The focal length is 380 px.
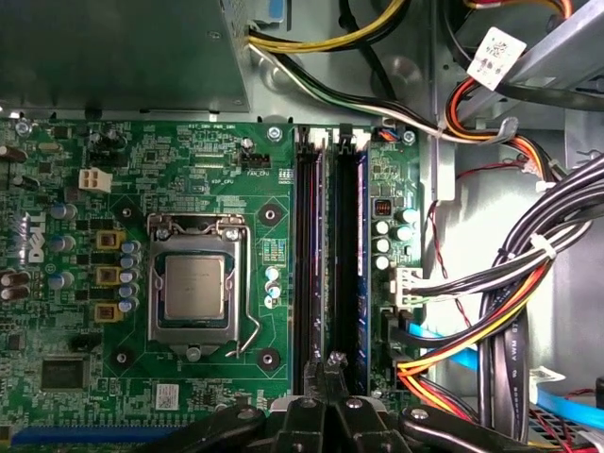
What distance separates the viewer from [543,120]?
0.194 meters

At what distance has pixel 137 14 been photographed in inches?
4.83

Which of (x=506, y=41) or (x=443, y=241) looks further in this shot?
(x=443, y=241)

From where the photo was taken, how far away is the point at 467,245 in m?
0.216

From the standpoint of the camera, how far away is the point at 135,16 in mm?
124

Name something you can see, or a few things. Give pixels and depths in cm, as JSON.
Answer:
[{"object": "green motherboard", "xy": [189, 169], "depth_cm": 19.8}, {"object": "processor", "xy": [192, 288], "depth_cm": 18.9}]

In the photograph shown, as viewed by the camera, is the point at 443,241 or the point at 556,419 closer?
the point at 556,419

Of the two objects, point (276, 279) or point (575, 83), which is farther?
point (276, 279)

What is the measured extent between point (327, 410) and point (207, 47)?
135 millimetres

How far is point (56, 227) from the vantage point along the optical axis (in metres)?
0.194

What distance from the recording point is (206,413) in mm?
191

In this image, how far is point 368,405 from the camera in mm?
102

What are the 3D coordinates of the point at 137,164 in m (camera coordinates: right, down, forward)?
(-0.087, -0.036, 0.197)

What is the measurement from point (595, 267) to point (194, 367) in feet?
0.785

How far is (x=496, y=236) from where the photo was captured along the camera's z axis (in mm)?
217

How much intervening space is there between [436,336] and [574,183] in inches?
3.25

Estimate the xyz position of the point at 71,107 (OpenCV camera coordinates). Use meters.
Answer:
(-0.126, -0.068, 0.203)

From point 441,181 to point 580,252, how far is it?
100 mm
